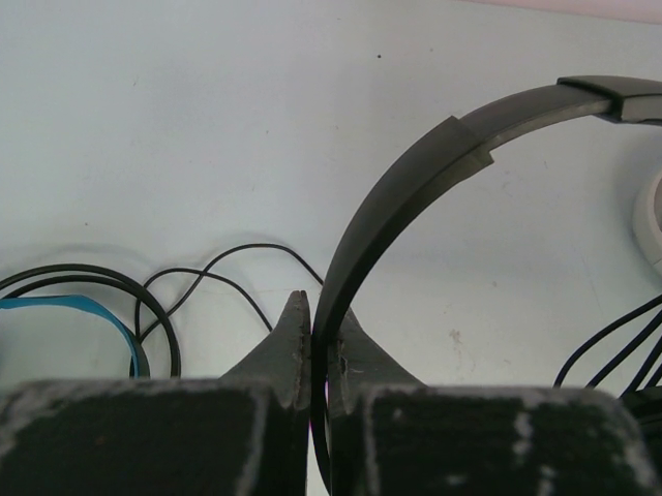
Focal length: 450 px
Could you check which is nearer to the camera, pixel <615, 372> or the bulkier black headset at <404, 186>?
1) the bulkier black headset at <404, 186> 2) pixel <615, 372>
1
Determine the distance from the bulkier black headset at <404, 186> to pixel <651, 246>.
1) 4.9 inches 2) 9.8 inches 3) 19.3 inches 4) 2.5 inches
3
Find which of pixel <290, 87> and pixel <367, 326> lies farther from the camera.
1) pixel <290, 87> 2) pixel <367, 326>
1
How far do you reckon pixel <415, 127> is from pixel <531, 245>?
1) 7.1 inches 2) 2.0 inches 3) 3.8 inches
1
Who's closer to the camera, pixel <625, 99> or pixel <651, 246>?
1) pixel <625, 99> 2) pixel <651, 246>
1
What's the spatial distance between pixel <615, 372> and pixel <290, 87>?
1) 17.8 inches 2) 47.3 inches 3) 29.0 inches 4) 77.0 inches
1
